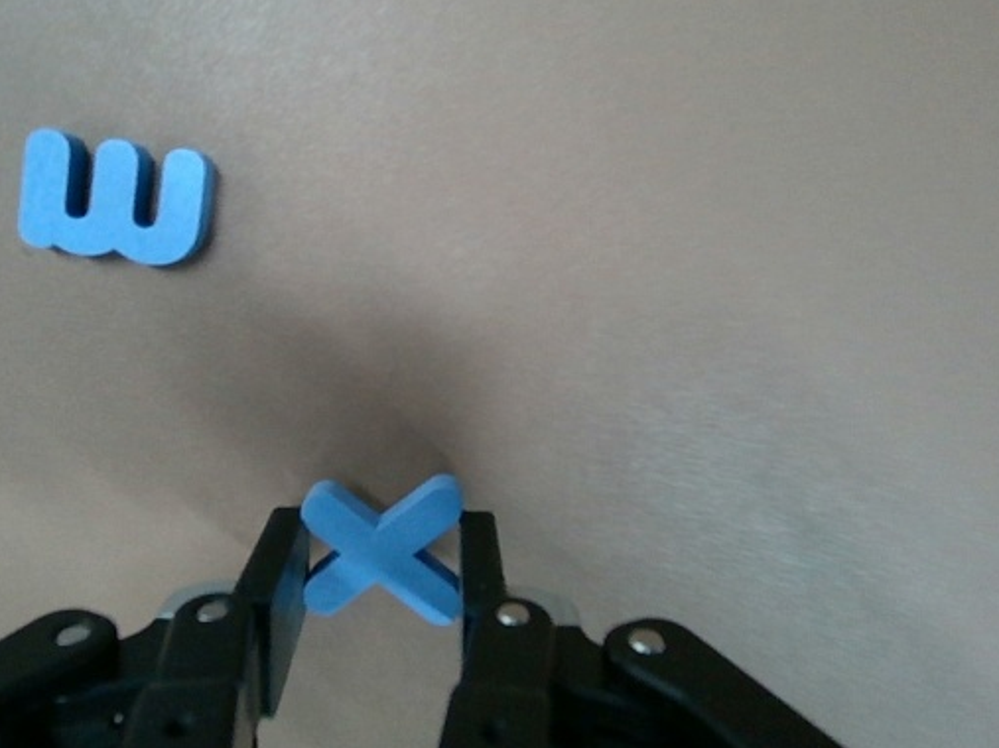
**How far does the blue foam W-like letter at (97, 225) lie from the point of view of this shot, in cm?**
15.3

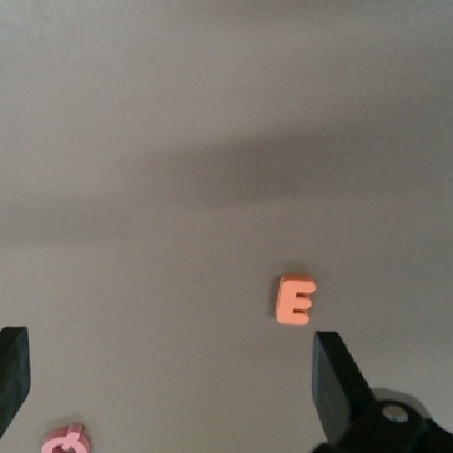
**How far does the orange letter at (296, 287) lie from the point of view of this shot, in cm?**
29.5

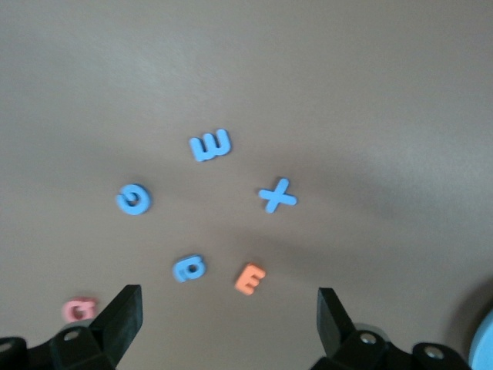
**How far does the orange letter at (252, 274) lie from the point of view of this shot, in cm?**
31.9

